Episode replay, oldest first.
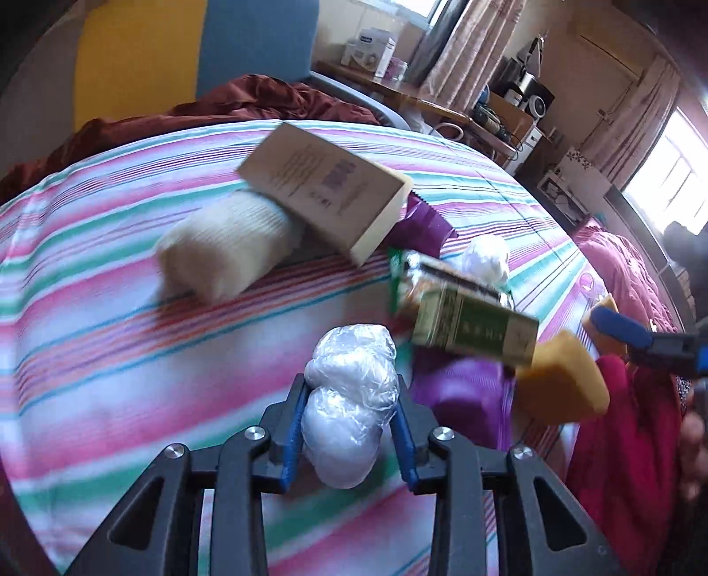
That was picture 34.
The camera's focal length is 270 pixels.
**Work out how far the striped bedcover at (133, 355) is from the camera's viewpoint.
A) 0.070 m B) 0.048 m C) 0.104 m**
C) 0.104 m

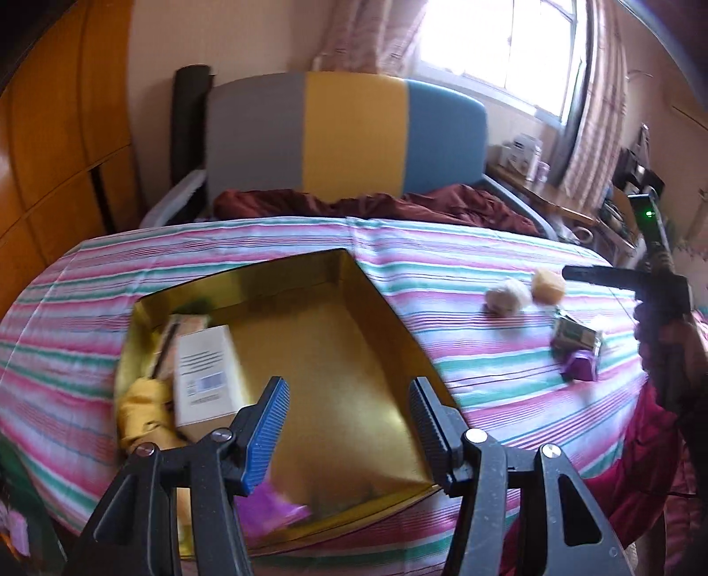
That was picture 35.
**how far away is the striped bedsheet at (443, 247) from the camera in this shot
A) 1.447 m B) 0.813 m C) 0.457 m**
C) 0.457 m

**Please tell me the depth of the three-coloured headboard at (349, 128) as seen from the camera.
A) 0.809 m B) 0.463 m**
A) 0.809 m

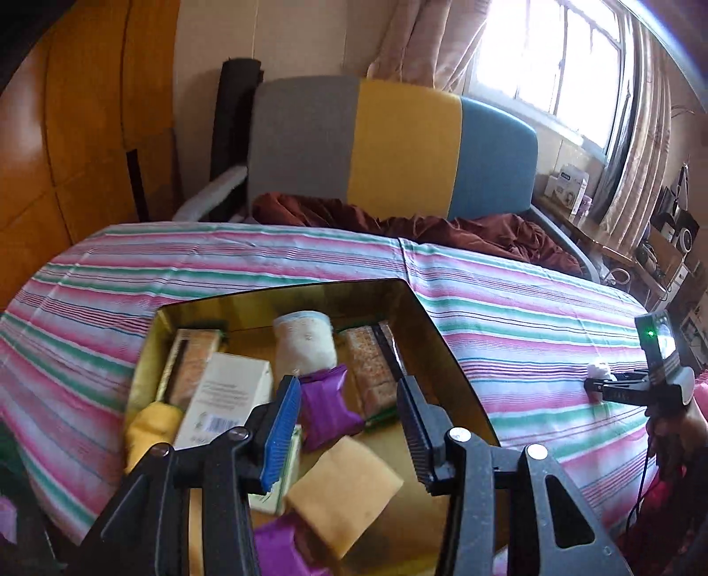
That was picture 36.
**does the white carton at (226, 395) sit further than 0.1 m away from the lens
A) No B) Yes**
B) Yes

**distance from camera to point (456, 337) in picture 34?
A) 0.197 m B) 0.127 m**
B) 0.127 m

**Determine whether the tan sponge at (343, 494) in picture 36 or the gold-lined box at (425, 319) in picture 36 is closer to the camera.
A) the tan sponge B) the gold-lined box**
A) the tan sponge

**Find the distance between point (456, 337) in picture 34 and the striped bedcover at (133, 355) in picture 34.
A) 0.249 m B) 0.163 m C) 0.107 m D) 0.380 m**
B) 0.163 m

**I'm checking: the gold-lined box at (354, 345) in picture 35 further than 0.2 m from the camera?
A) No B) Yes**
B) Yes

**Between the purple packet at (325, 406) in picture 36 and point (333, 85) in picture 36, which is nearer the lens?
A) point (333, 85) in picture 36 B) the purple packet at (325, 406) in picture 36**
B) the purple packet at (325, 406) in picture 36

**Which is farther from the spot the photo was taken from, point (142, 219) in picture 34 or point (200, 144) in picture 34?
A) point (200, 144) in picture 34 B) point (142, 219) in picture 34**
A) point (200, 144) in picture 34

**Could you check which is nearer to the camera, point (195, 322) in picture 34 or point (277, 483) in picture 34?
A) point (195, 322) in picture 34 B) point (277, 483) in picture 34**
B) point (277, 483) in picture 34

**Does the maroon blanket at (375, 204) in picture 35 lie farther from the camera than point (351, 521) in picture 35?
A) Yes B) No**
A) Yes

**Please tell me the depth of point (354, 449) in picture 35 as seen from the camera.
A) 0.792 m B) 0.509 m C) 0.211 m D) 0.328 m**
C) 0.211 m

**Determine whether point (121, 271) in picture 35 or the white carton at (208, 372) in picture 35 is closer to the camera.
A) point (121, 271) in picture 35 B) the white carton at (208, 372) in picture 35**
B) the white carton at (208, 372) in picture 35

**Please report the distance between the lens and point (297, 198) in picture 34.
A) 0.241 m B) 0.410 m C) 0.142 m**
C) 0.142 m

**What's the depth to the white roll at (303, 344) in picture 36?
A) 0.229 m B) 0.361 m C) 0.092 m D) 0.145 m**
A) 0.229 m

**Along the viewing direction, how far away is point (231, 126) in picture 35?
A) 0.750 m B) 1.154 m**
A) 0.750 m

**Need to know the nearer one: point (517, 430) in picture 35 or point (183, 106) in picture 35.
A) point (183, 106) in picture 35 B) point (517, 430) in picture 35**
B) point (517, 430) in picture 35

